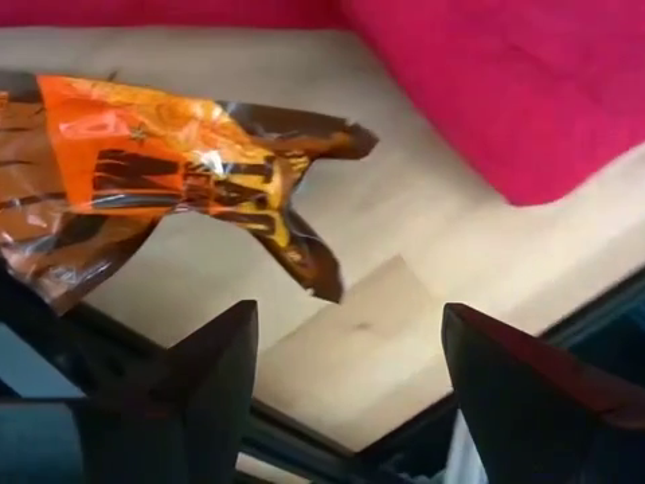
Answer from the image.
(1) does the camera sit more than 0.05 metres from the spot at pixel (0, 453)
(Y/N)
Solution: N
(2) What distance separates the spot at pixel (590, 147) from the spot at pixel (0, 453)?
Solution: Best guess: 0.210 metres.
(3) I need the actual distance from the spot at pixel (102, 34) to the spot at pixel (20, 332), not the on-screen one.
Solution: About 0.095 metres.
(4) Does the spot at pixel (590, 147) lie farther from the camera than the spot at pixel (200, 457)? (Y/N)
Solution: Y
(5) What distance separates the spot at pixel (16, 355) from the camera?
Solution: Its depth is about 0.133 metres.
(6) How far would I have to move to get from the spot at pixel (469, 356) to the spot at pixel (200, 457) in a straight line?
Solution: Around 0.056 metres.
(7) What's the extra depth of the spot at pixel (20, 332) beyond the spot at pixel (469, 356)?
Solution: The spot at pixel (20, 332) sits 0.042 metres further back.
